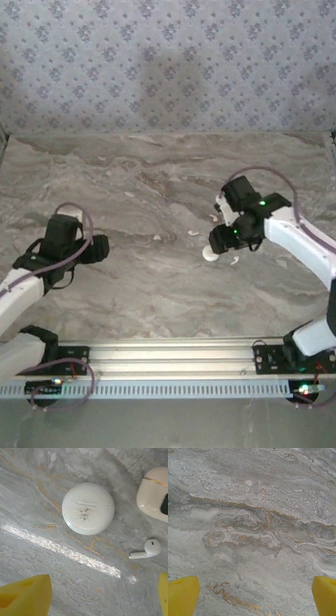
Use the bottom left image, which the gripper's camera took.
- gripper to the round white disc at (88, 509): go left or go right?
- left
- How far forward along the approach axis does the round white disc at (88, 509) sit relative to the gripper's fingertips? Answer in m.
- 0.078 meters
